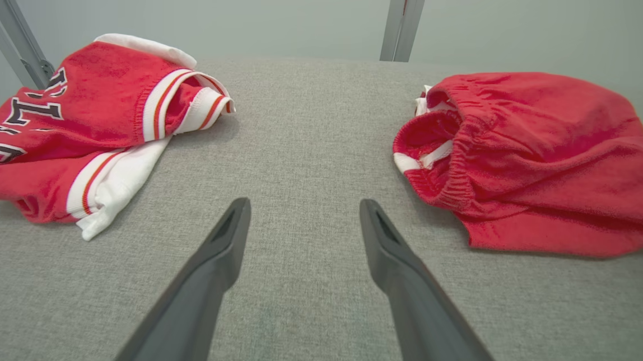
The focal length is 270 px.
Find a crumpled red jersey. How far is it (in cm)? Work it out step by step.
Pixel: (78, 123)
Edge pixels: (13, 203), (182, 51)
Span in pixels = sqrt((182 - 13)^2 + (203 - 51)^2) = 227 px
True span ≈ 16.6 cm
Distance = focal length * true span / span in pixels = 270 * 16.6 / 227 = 19.7 cm
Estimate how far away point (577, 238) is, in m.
0.156
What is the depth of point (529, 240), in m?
0.158
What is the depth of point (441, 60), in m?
0.667
